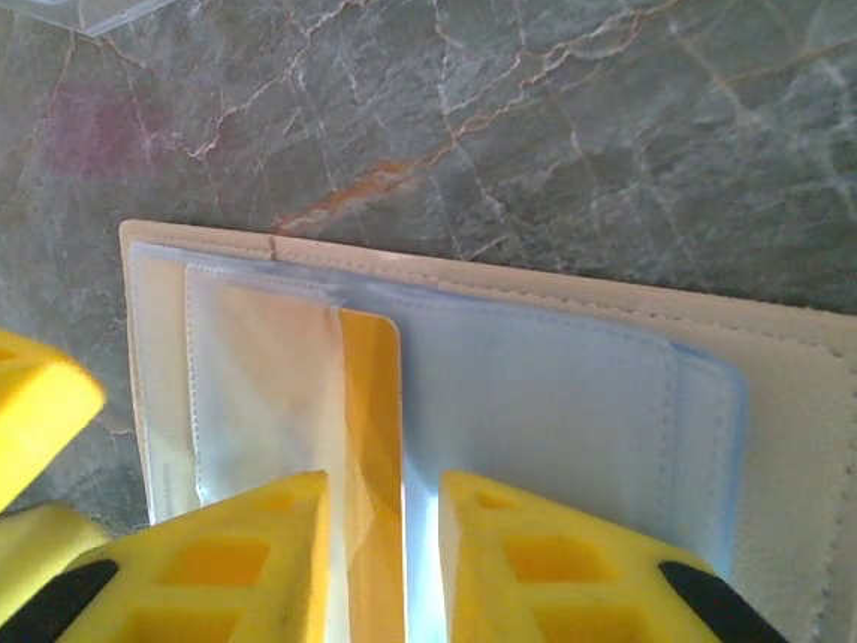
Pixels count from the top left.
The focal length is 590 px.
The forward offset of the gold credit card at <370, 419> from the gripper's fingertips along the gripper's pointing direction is two centimetres.
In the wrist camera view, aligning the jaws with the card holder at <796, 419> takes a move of five centimetres right and three centimetres up.
